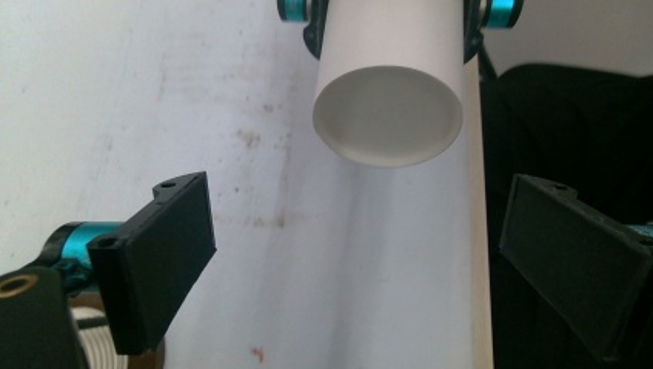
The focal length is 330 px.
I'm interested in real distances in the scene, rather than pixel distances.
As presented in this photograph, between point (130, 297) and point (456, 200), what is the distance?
23.1 cm

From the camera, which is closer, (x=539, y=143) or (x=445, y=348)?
(x=445, y=348)

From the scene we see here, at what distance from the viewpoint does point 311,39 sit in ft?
0.529

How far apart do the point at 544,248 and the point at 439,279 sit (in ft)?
0.531

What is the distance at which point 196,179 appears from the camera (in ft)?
0.299

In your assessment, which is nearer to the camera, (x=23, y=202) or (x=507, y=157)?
(x=23, y=202)

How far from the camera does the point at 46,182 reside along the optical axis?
27.0 centimetres

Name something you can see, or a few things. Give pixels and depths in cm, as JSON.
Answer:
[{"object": "cup", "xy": [388, 116], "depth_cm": 12.6}]

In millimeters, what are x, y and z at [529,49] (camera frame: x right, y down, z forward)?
(549, -360, 890)

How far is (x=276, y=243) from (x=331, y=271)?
0.149ft

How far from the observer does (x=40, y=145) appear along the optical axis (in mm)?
280

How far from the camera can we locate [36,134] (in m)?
0.283

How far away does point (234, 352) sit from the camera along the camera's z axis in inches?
8.94

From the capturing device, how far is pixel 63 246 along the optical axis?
0.073 meters

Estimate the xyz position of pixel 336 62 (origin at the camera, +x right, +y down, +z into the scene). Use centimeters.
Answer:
(0.4, -4.5, 12.4)

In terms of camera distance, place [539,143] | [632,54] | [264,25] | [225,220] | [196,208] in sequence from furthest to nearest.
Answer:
1. [632,54]
2. [539,143]
3. [264,25]
4. [225,220]
5. [196,208]

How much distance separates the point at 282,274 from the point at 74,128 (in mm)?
220

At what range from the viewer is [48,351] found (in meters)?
0.048
